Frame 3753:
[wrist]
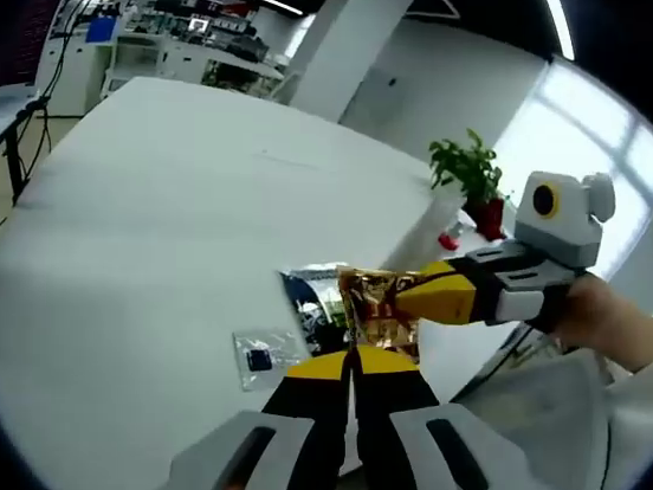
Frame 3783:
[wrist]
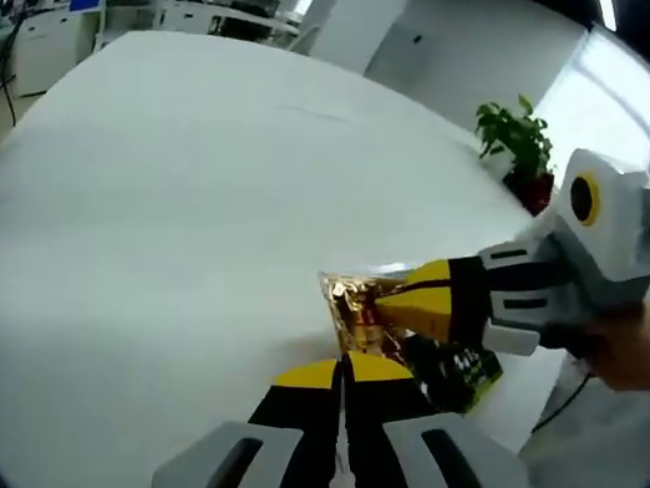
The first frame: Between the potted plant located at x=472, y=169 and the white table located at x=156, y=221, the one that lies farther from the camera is the potted plant.
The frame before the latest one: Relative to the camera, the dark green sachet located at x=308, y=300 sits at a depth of 302 mm.
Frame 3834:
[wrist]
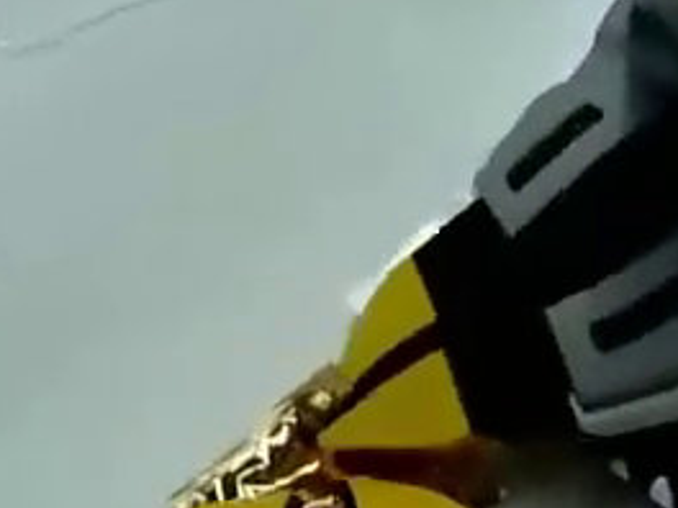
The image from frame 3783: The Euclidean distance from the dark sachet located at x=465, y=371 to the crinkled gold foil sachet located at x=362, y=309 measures 140 mm.
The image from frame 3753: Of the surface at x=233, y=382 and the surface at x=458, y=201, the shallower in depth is the surface at x=233, y=382.
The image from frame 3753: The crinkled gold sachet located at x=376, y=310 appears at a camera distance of 144 mm.
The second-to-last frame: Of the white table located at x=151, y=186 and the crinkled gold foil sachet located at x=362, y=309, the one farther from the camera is the white table.
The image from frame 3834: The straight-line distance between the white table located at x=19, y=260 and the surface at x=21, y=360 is 49 mm.
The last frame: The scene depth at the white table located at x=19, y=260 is 183 mm.
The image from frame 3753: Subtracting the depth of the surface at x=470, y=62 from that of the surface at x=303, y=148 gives -1322 mm.
